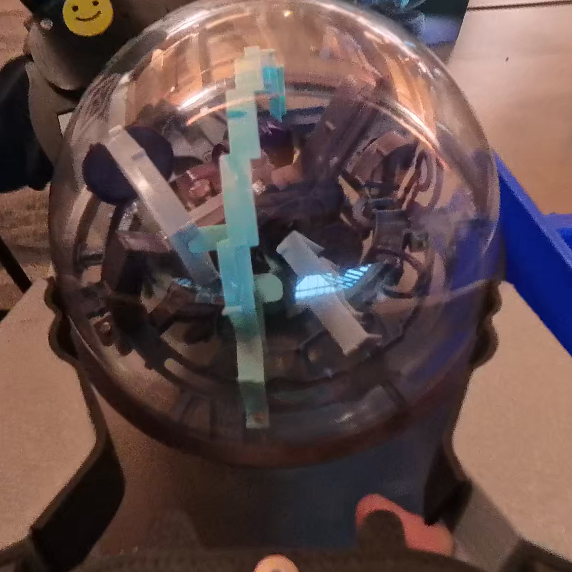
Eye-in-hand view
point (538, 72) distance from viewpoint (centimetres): 46.1
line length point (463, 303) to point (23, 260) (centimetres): 148.3
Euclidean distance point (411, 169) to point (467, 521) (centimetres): 8.5
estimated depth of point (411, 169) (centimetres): 11.4
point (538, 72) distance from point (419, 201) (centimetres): 47.0
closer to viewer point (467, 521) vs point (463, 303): point (467, 521)
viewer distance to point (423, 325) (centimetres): 11.1
